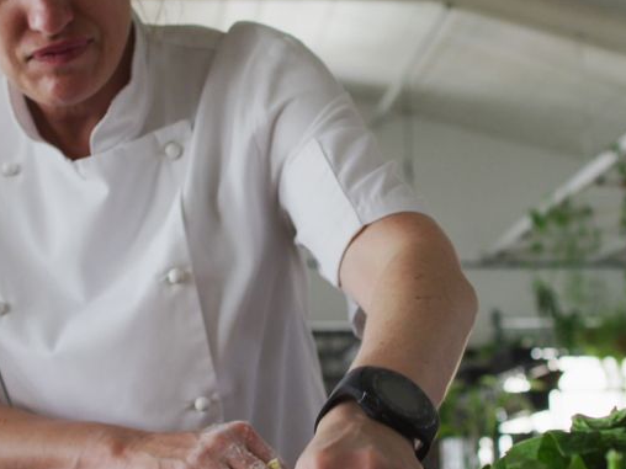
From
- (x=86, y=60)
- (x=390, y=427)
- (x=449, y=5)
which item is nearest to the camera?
(x=390, y=427)

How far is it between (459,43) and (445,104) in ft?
8.13

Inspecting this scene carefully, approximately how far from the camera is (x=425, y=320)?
122 cm

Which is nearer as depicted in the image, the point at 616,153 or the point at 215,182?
the point at 215,182

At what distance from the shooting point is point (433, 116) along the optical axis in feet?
52.1

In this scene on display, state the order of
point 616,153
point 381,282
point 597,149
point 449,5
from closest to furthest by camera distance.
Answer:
1. point 381,282
2. point 616,153
3. point 449,5
4. point 597,149

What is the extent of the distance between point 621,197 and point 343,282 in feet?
33.8

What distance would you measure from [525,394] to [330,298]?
545 centimetres

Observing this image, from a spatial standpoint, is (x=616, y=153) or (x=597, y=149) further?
(x=597, y=149)

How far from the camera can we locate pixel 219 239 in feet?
5.48

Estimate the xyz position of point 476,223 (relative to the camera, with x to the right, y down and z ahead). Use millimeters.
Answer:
(1855, -127, 15796)

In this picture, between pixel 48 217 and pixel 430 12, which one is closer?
pixel 48 217

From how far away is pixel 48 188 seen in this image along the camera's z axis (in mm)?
1686

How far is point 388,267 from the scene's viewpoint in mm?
1320

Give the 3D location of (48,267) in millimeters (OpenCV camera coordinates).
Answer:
(-312, 39, 1635)

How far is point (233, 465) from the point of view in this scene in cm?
118

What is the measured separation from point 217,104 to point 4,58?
10.8 inches

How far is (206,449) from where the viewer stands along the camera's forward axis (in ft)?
3.94

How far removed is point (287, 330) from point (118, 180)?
0.28 meters

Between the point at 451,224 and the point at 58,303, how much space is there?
14.2 m

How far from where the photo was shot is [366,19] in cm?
1230

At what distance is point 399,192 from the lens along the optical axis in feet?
4.65

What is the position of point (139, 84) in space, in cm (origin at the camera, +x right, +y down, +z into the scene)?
(-21, -18, 168)
